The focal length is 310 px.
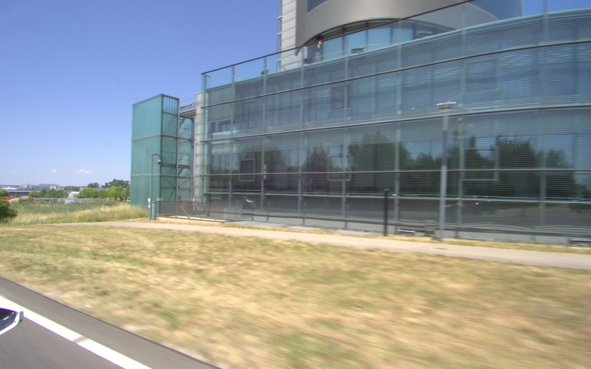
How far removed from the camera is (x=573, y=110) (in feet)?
37.7

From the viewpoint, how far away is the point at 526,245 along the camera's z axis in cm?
1011

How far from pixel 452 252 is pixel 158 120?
26300mm

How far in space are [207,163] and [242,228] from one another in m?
8.28

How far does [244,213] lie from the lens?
1914 cm

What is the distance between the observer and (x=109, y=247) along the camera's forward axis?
8.63 meters

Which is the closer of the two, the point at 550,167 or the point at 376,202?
the point at 550,167

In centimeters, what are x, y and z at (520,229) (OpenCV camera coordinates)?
(872, 167, 1192)

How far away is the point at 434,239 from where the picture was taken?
473 inches

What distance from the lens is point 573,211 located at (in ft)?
37.4

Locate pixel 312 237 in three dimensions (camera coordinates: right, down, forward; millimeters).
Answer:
(619, 1883, 11240)

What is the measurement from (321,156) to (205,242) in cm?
1076

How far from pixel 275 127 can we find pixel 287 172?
3.14 metres

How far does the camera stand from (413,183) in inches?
523

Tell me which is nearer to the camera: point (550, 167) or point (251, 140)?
point (550, 167)

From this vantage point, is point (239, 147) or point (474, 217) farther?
point (239, 147)

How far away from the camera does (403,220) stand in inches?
552

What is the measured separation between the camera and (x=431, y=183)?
13317 mm

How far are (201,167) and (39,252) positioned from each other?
13.9 m

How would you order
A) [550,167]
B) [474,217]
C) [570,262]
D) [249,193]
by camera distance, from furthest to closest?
1. [249,193]
2. [474,217]
3. [550,167]
4. [570,262]

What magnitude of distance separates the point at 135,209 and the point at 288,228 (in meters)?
18.0

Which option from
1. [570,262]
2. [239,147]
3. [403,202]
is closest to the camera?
[570,262]

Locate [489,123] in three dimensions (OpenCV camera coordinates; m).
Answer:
(7.85, -2.36, 12.47)
